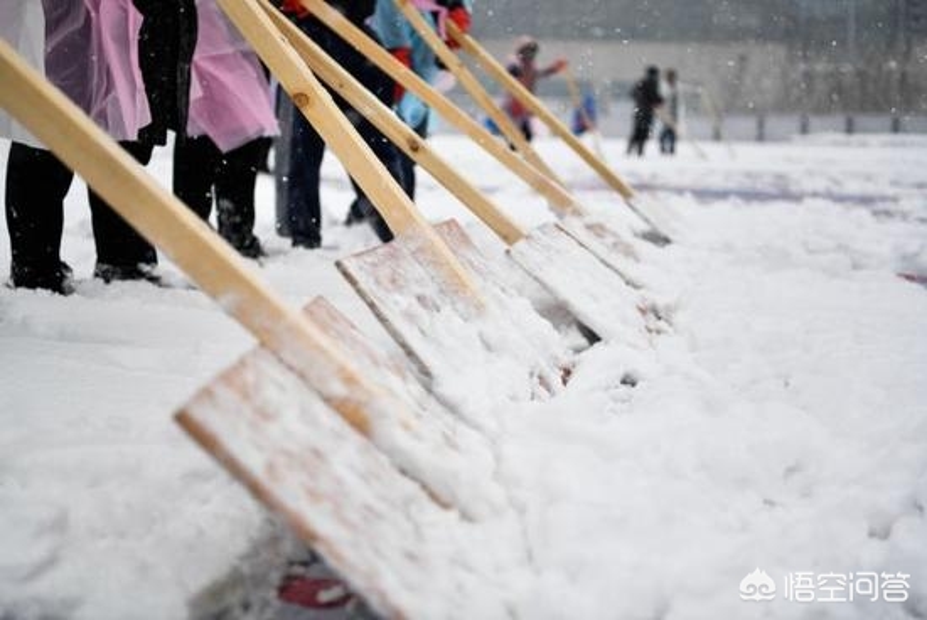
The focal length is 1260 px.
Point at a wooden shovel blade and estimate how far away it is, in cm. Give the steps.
Pixel: (390, 433)
Edge pixels: (245, 356), (504, 497)
Apparent size = sqrt((504 - 245)**2 + (497 - 356)**2) = 295 px
Physical size ~ 39.5 cm
Depth = focal length * physical size / apparent size = 1260 * 39.5 / 295 = 168.7 cm
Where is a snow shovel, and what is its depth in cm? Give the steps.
Pixel: (530, 105)
Edge pixels: (395, 0), (668, 240)
Apparent size = sqrt((668 - 395)**2 + (240 - 0)**2) = 363 px
Physical size ~ 111.3 cm
Depth = focal length * physical size / apparent size = 1260 * 111.3 / 363 = 386.3 cm
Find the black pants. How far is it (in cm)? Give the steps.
Pixel: (316, 145)
Edge pixels: (312, 246), (356, 24)
Apparent size = sqrt((356 - 312)**2 + (246 - 24)**2) = 226 px
Physical size ~ 67.5 cm
Depth = focal length * physical size / apparent size = 1260 * 67.5 / 226 = 376.3 cm
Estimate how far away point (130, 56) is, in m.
2.66
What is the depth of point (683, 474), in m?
1.83
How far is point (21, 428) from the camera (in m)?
1.94
